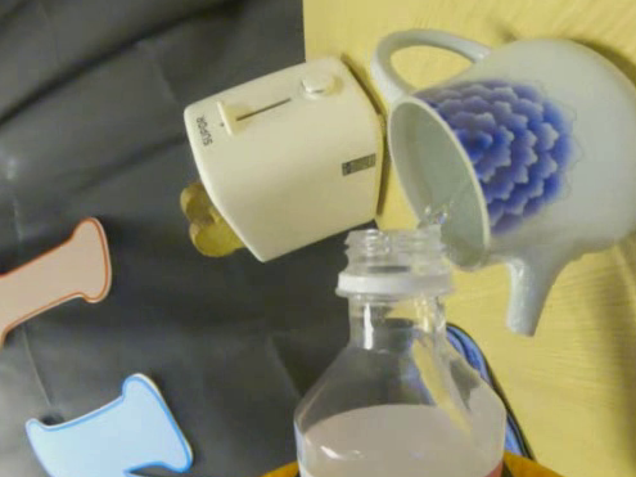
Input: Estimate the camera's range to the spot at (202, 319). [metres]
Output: 0.534
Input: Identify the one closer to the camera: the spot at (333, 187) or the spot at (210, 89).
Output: spot at (333, 187)
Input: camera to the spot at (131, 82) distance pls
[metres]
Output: 0.434
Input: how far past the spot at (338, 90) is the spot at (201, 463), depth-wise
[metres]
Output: 0.134
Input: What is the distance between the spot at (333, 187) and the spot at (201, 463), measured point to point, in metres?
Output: 0.446
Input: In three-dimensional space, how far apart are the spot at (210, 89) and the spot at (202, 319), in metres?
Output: 0.335
